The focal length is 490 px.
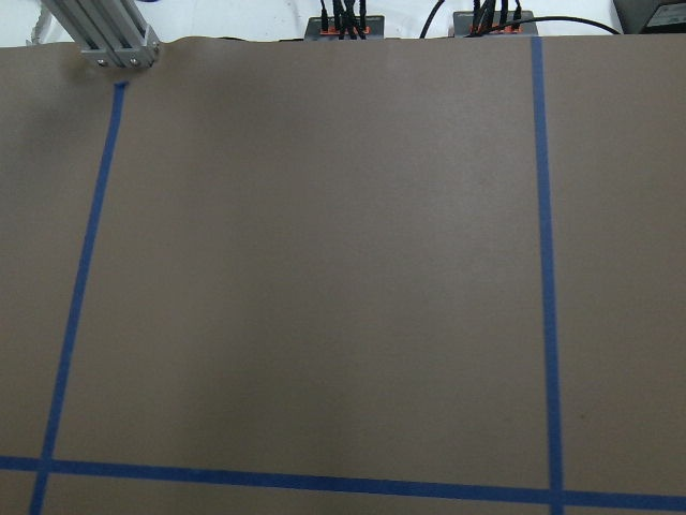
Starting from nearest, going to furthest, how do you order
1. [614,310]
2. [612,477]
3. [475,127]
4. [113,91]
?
[612,477], [614,310], [475,127], [113,91]

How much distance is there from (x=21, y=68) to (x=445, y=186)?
1.457 ft

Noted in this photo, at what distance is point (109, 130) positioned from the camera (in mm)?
475

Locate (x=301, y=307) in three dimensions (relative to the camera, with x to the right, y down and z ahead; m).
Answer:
(-0.035, 0.043, 0.413)

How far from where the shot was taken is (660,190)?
1.378 ft

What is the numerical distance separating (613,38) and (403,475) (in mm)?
437

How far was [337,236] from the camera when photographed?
1.406 feet

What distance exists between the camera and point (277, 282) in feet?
1.379

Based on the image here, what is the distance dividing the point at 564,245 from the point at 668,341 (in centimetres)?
10.6

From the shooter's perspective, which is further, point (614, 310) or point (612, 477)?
point (614, 310)

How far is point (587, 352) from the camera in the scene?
1.267 ft

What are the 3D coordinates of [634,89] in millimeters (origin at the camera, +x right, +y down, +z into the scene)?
(265, -151, 449)

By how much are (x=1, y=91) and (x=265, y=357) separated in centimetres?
38.8

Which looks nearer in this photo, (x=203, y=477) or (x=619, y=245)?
(x=203, y=477)

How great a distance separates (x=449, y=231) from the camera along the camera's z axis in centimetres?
42.3

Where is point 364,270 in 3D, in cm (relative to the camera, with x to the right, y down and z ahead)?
(1.8, 1.3, 41.8)

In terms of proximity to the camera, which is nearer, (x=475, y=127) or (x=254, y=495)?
(x=254, y=495)

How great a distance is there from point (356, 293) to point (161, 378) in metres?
0.174

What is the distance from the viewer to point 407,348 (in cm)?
39.7

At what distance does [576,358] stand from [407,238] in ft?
0.533

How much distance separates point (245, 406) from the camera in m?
0.393

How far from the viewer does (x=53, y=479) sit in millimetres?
387

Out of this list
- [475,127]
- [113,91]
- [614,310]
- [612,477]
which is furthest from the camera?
[113,91]
